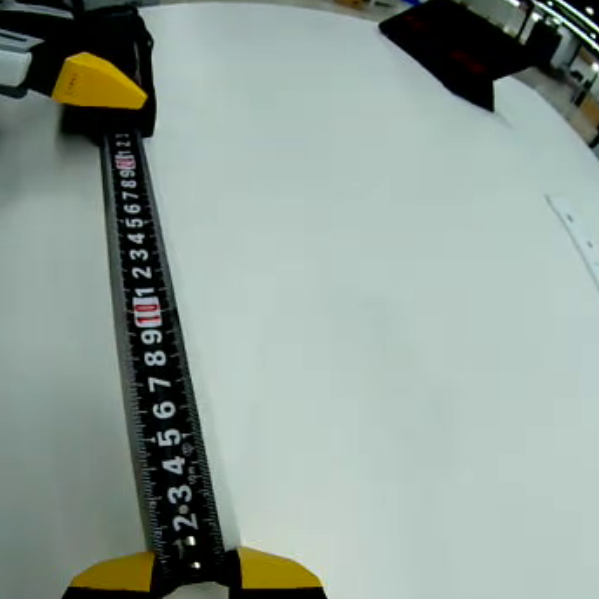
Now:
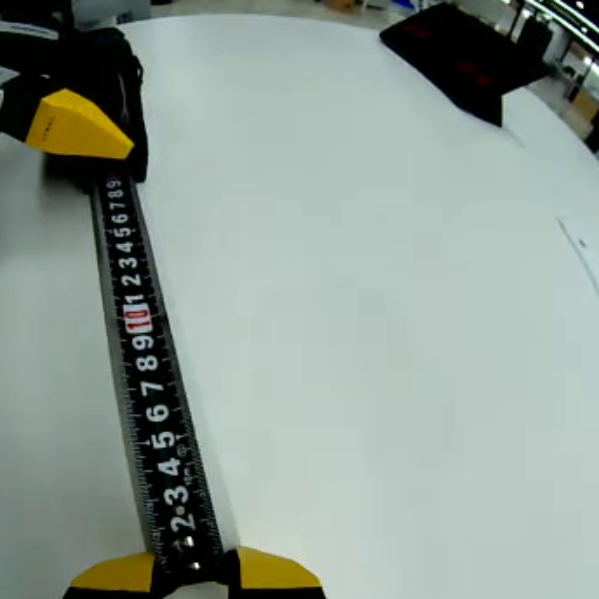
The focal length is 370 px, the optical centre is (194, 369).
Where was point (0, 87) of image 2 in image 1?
[29, 50]
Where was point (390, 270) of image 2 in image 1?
[373, 222]
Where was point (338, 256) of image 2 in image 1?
[324, 207]
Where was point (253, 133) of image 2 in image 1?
[250, 106]
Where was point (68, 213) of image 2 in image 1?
[79, 166]
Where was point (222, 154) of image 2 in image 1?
[221, 121]
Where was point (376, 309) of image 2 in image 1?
[359, 252]
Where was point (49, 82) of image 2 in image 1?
[71, 47]
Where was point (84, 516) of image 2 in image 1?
[77, 422]
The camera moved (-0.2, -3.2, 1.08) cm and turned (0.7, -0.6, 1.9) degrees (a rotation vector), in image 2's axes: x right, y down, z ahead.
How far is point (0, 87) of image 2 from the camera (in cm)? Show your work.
In image 1: (29, 50)
Lens distortion: too large to triangulate
Estimated depth: about 11.3 cm
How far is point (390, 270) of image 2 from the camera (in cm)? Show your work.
In image 1: (373, 222)
Lens distortion: too large to triangulate
Estimated depth: about 16.4 cm
